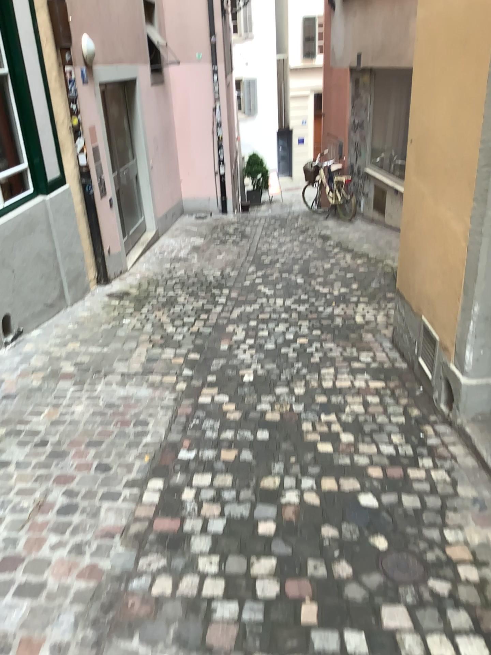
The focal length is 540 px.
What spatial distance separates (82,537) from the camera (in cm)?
216

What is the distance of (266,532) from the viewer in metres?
2.18

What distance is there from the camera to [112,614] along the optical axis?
187 cm

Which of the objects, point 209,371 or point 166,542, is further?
point 209,371

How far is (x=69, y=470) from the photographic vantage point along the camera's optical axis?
2.57m

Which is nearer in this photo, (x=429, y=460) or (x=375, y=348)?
(x=429, y=460)

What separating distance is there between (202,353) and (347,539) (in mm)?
1958

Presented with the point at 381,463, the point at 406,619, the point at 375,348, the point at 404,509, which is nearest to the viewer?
the point at 406,619

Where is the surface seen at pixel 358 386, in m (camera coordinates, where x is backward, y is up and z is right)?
(-3.35, -0.41, 0.70)

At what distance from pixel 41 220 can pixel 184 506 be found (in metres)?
3.24

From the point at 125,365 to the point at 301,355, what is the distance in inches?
47.8

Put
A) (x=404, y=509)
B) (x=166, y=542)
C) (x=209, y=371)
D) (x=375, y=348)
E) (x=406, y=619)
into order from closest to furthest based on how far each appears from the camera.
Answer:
(x=406, y=619), (x=166, y=542), (x=404, y=509), (x=209, y=371), (x=375, y=348)

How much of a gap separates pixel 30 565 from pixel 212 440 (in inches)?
40.8

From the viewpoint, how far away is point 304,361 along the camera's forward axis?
3.69m

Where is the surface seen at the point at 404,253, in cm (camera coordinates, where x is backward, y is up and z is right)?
(-370, 46, 109)

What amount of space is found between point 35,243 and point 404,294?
3.02m

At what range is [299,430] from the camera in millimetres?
2889

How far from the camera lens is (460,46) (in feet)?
8.32

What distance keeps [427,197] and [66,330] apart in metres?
2.85

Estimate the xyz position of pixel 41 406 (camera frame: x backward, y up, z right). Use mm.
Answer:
(-3186, -508, -1196)

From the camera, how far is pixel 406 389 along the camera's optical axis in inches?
130

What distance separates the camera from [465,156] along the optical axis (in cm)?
254

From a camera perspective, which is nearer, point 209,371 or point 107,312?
point 209,371
